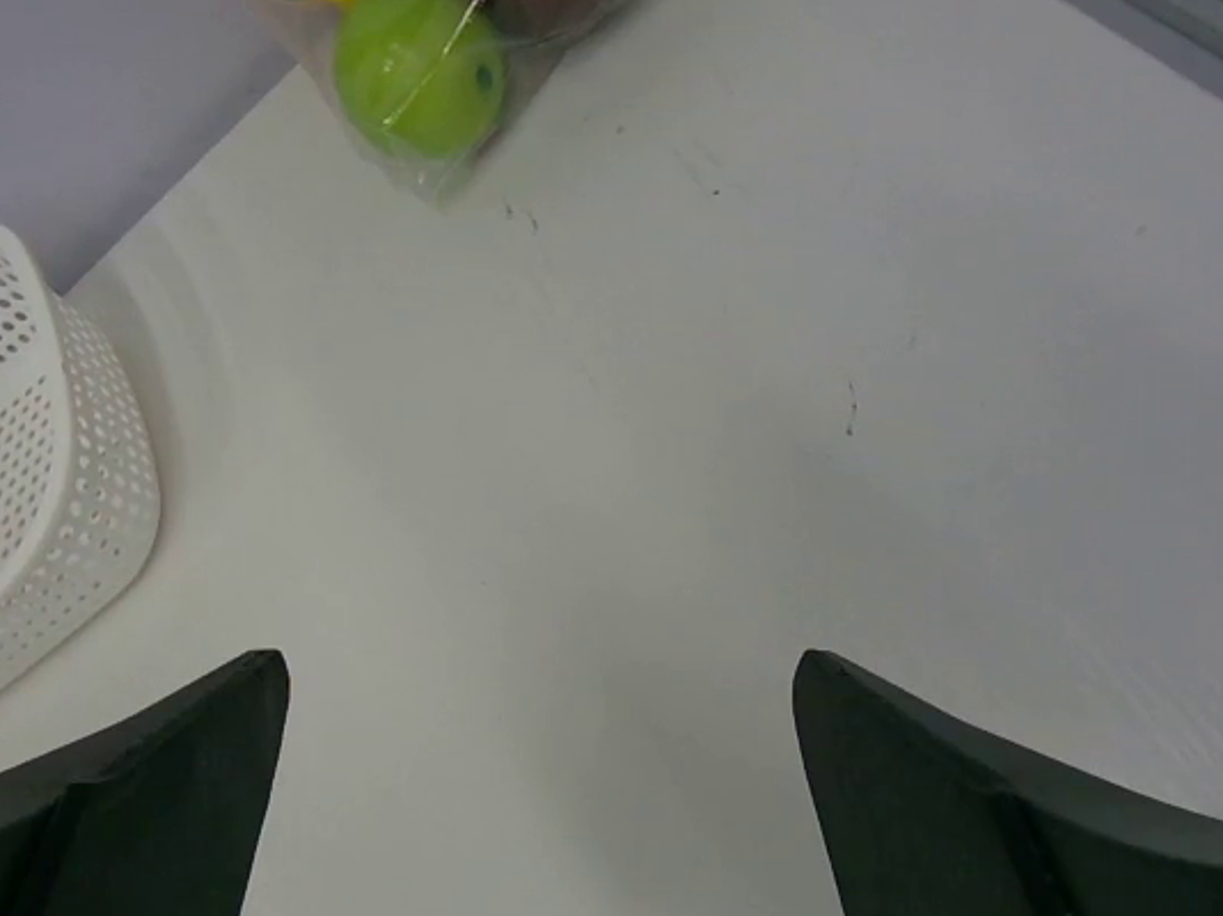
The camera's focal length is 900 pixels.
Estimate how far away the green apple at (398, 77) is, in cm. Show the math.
Actual size ~ 8.1 cm
Edges: (335, 77), (505, 77)
Size in pixels = 505 - 335 = 170 px
Distance from the camera = focal length * actual size / size in pixels = 900 * 8.1 / 170 = 42.9 cm
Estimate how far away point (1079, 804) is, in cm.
8.3
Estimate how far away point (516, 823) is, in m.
0.369
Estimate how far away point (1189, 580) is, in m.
0.296
